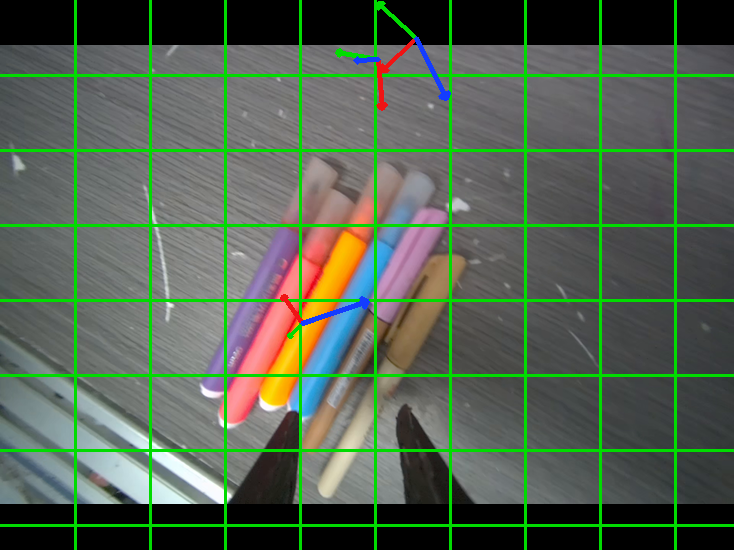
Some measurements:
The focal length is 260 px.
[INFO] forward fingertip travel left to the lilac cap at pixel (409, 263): 5.1 centimeters
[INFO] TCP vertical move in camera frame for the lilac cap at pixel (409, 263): up
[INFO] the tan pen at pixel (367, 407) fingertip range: 3.9 centimeters
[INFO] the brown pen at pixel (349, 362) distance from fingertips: 3.8 centimeters
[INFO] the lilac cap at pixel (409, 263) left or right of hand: right
